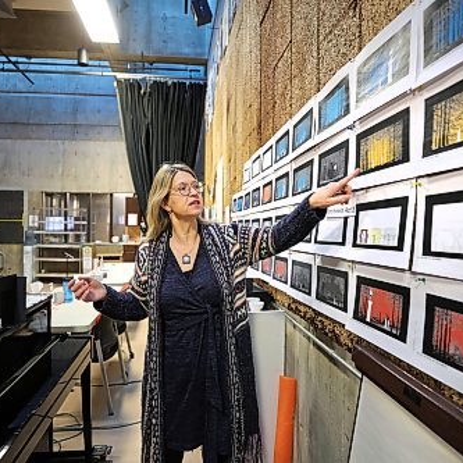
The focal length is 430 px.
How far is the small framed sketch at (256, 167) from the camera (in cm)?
236.3
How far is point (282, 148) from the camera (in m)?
1.768
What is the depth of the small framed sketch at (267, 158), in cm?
204.7
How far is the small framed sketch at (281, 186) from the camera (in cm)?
175.7
